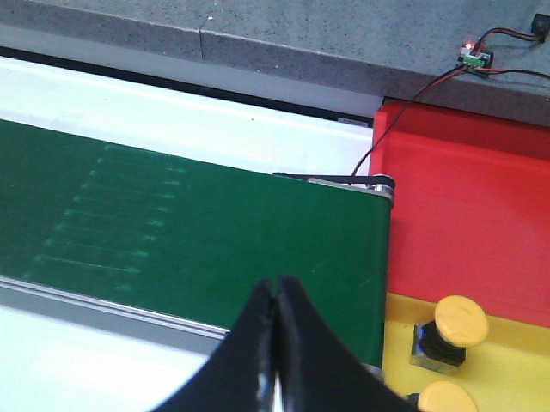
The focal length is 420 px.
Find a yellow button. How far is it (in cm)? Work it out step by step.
Pixel: (442, 395)
Edge pixels: (419, 396), (471, 396)
Size in pixels = 471 - 419 = 52 px
Real size ≈ 3.2 cm
Distance = focal length · real size / size in pixels = 420 · 3.2 / 52 = 25.8 cm
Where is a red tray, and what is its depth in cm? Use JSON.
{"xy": [470, 229], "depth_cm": 44.6}
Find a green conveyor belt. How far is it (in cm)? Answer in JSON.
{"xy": [165, 233], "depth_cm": 34.5}
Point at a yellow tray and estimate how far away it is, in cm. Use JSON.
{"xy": [504, 372], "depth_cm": 36.0}
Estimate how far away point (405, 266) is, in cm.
41.5
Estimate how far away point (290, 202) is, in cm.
37.0
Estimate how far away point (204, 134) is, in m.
0.511
